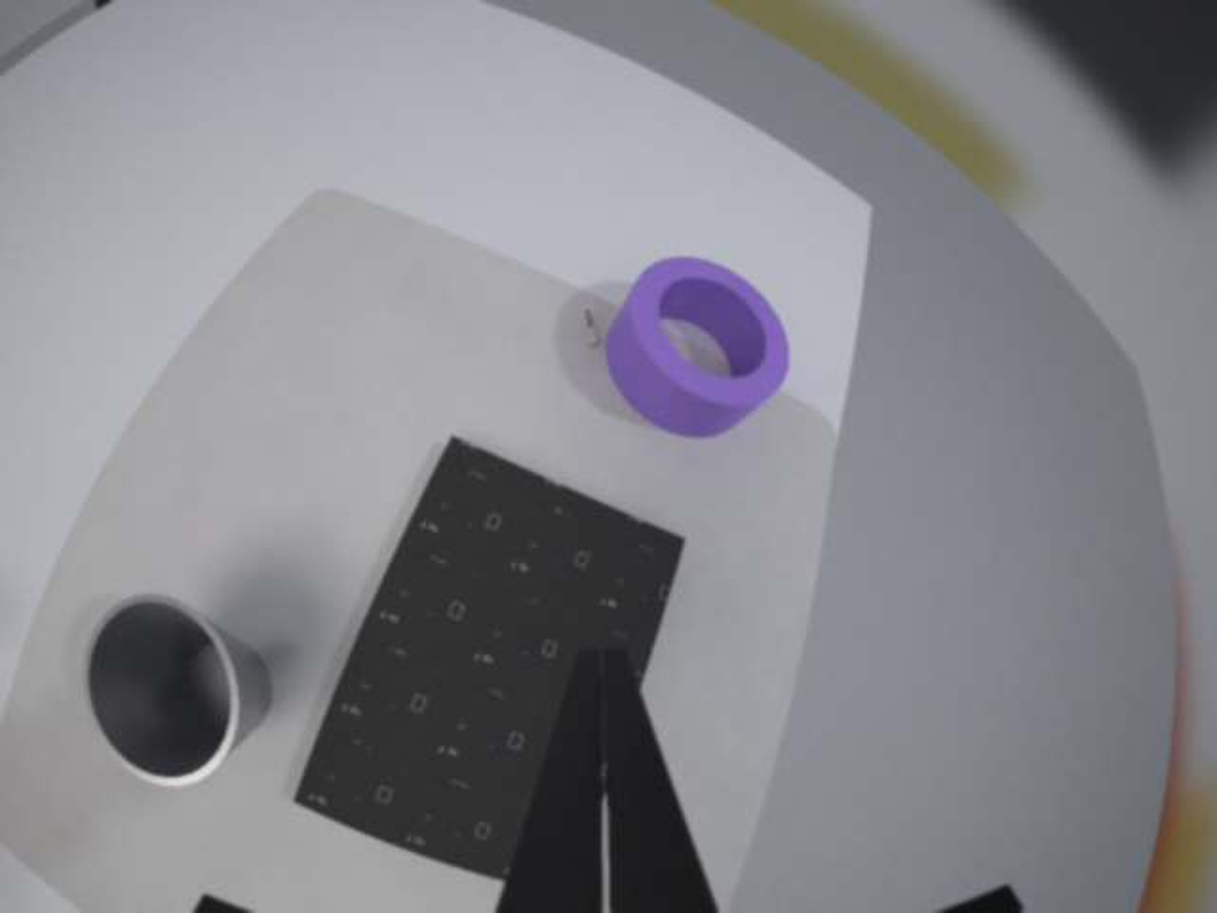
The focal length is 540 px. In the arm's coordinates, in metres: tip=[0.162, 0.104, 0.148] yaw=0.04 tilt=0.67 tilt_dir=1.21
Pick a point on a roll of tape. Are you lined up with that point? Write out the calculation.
Roll of tape: pixel (672, 379)
Going straight down, the gripper lands at: (523, 660)
Offset right in the image: about 0.071 m
Offset up in the image: about 0.150 m
Image right, in the arm's axes = (cos(yaw), sin(yaw)) = (cos(0.04), sin(0.04)) = (0.999, 0.040)
Image up, in the arm's axes = (-sin(yaw), cos(yaw)) = (-0.040, 0.999)
Move = offset right * image right + offset up * image up = 0.071 * (0.999, 0.040) + 0.150 * (-0.040, 0.999) = (0.065, 0.153) m
Goal = tip + move = (0.162, 0.104) + (0.065, 0.153) = (0.227, 0.257) m
Length of the move = sqrt(0.065^2 + 0.153^2) = 0.166 m
Lined up (within 0.02 m)? 0.166 >= 0.02, so no
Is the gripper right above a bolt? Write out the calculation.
Bolt: pixel (592, 331)
Going straight down, the gripper lands at: (523, 660)
Offset right in the image: about 0.037 m
Offset up in the image: about 0.205 m
Image right, in the arm's axes = (cos(yaw), sin(yaw)) = (cos(0.04), sin(0.04)) = (0.999, 0.040)
Image up, in the arm's axes = (-sin(yaw), cos(yaw)) = (-0.040, 0.999)
Move = offset right * image right + offset up * image up = 0.037 * (0.999, 0.040) + 0.205 * (-0.040, 0.999) = (0.029, 0.206) m
Goal = tip + move = (0.162, 0.104) + (0.029, 0.206) = (0.191, 0.310) m
Length of the move = sqrt(0.029^2 + 0.206^2) = 0.208 m
Lined up (within 0.02 m)? 0.208 >= 0.02, so no
